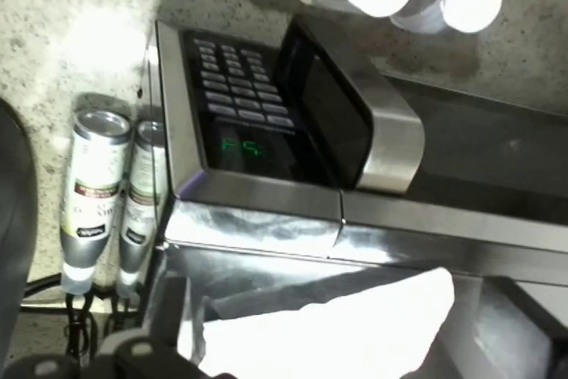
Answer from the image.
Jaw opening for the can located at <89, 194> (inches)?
roughly 2.1 in
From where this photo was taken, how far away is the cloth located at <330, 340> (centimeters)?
Looks like 33.4 cm.
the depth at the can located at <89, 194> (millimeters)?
That's 511 mm.
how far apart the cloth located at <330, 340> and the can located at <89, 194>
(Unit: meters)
About 0.288 m.
